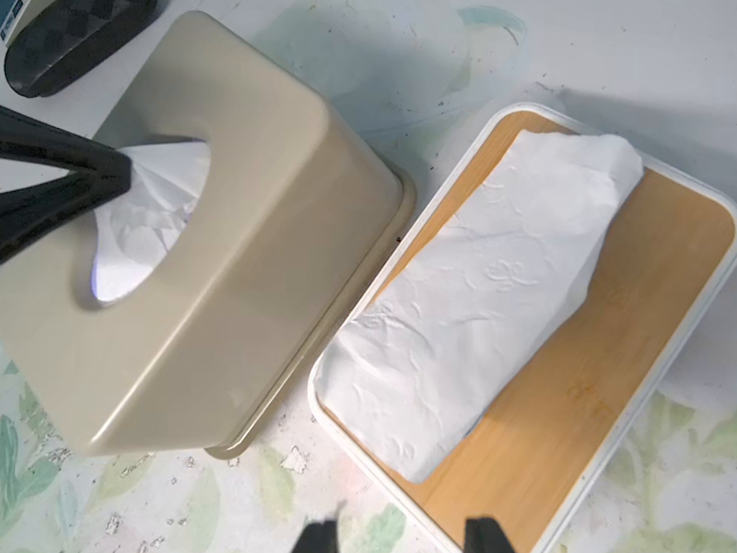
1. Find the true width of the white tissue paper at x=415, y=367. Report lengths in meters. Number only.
0.056
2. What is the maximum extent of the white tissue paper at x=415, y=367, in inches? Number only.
5.4
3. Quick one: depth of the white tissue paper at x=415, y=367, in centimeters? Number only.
16.8
